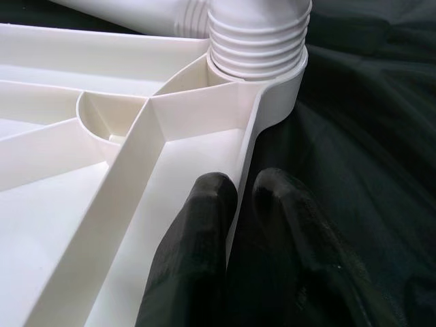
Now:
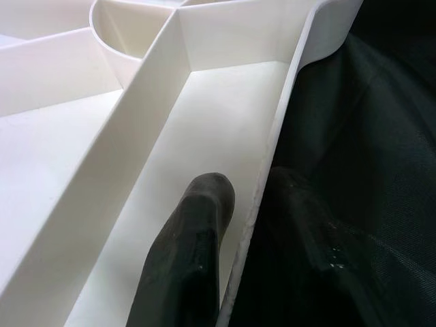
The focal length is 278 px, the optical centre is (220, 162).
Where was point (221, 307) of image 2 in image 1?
on the gripper
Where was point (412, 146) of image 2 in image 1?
[350, 194]
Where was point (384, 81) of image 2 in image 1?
[327, 140]
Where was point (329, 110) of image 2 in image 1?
[283, 166]
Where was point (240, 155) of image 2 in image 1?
hidden
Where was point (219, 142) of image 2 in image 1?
hidden
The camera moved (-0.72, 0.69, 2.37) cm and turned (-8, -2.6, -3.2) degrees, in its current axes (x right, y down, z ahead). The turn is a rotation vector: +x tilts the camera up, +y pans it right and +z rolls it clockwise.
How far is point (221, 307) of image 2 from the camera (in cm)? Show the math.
Same point in image 1: it moves with the camera, so can't triangulate
Estimated depth ≈ 6.2 cm
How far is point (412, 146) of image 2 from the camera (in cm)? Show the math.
Same point in image 1: (350, 194)
Lens distortion: small
With the camera's turn undone = (350, 194) rotated by (8, 2.6, 3.2) degrees = (364, 163)
Disparity in x = 364 - 412 = -48 px
Pixels from centre = 364 - 220 = 144 px
Depth = (focal length · move right - pixels from centre · move ahead) / disparity = (278 · (-0.72) - 144 · 2.37) / (-48) = (-200.16 - 341.28) / (-48) = -541.44 / (-48) = 11.3 cm
